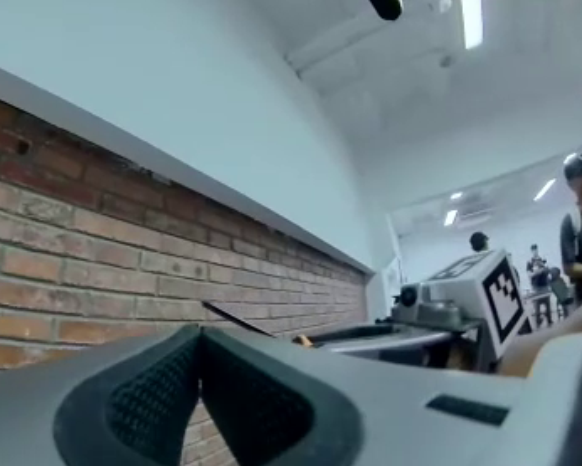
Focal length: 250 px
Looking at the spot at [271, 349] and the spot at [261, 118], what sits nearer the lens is the spot at [271, 349].
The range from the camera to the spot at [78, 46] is 31.9 cm.
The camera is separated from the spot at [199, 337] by 10.5 cm.
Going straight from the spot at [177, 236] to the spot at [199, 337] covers 64.4 cm.
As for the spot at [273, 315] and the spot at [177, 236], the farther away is the spot at [273, 315].
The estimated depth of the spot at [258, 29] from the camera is 144.5 cm.
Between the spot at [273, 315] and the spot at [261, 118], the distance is 86.4 cm.
